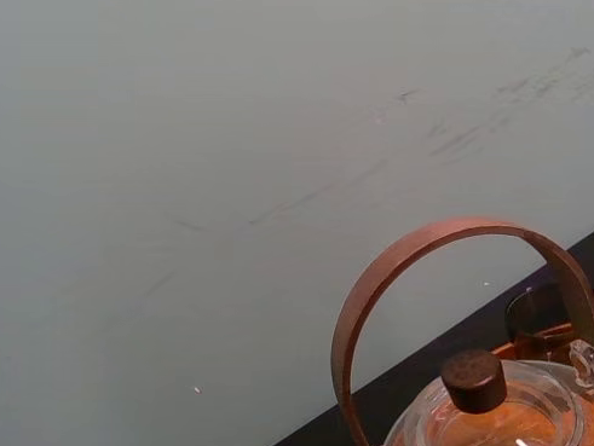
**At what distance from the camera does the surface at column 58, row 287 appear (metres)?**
0.387 m or so.

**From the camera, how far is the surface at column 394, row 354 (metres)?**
0.436 m or so.

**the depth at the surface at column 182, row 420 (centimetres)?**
The camera is 43.2 cm from the surface at column 182, row 420.

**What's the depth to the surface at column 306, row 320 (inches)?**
17.0 in.

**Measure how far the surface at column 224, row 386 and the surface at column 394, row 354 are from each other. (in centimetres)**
Around 15.4 cm, point to point.

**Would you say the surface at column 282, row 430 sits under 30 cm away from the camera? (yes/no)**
No.

